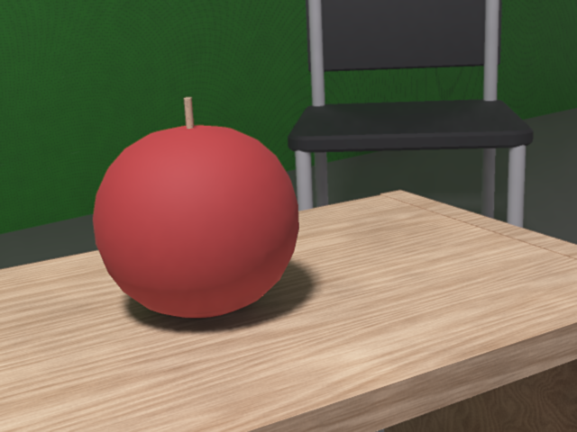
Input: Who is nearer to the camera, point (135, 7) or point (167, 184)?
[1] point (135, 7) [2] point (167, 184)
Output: 2
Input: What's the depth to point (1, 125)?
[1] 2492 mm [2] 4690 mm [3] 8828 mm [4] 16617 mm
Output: 1
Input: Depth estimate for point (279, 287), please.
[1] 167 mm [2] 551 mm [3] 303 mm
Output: 3
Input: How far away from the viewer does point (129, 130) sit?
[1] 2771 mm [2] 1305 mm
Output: 1
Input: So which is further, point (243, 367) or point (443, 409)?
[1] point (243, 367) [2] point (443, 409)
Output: 2
